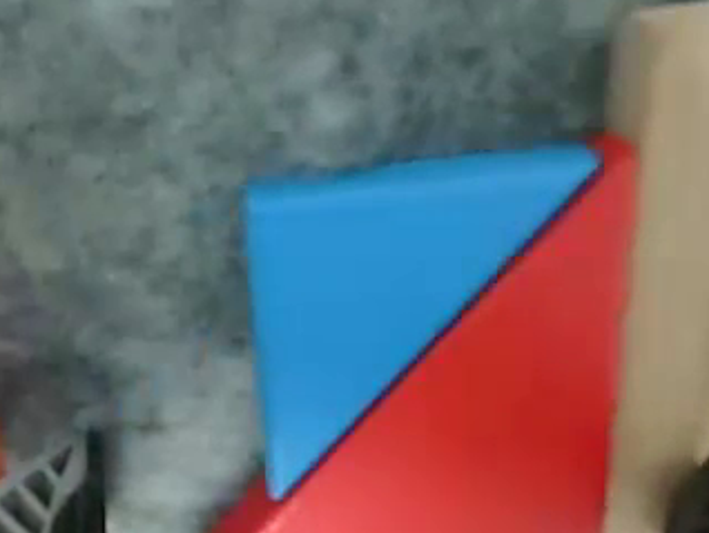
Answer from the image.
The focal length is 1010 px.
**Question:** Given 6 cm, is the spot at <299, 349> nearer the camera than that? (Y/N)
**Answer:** N.

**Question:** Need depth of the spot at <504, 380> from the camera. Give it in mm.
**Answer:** The spot at <504, 380> is at a depth of 116 mm.

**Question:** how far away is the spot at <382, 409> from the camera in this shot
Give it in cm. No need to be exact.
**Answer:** The camera sees the spot at <382, 409> at a depth of 12 cm.

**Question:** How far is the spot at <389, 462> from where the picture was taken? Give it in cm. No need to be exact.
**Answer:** In camera coordinates, the spot at <389, 462> has a depth of 12 cm.

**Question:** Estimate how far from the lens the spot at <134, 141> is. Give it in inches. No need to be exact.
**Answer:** Looking through the camera, the spot at <134, 141> is about 4 in away.

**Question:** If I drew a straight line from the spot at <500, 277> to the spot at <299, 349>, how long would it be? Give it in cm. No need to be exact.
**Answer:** The spot at <500, 277> and the spot at <299, 349> are 2 cm apart.

